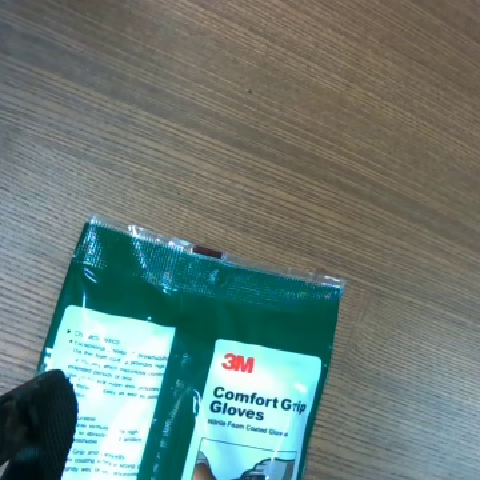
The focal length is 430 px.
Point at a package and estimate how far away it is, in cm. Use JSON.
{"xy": [188, 342], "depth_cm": 21.0}
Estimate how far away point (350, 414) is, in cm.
24.5
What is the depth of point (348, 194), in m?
0.26
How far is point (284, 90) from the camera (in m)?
0.25
